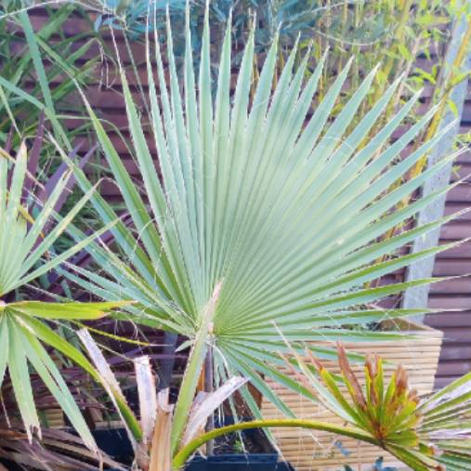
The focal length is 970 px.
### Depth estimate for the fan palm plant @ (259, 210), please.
~5.7 feet

